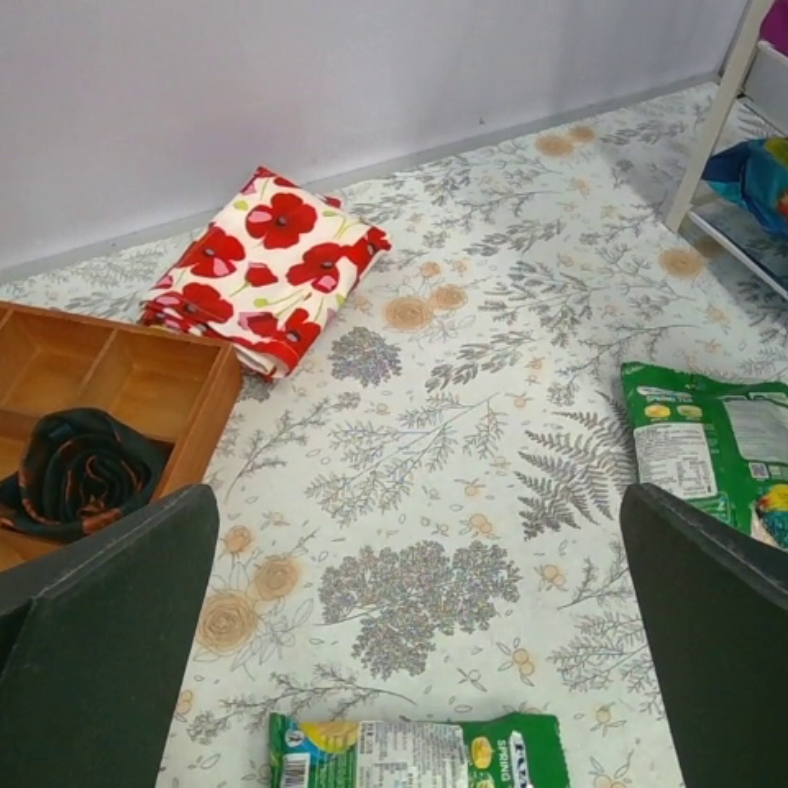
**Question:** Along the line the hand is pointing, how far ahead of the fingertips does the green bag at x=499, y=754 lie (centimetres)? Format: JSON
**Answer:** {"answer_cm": 1.8}

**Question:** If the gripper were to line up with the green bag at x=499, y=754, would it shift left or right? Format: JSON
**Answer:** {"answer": "right"}

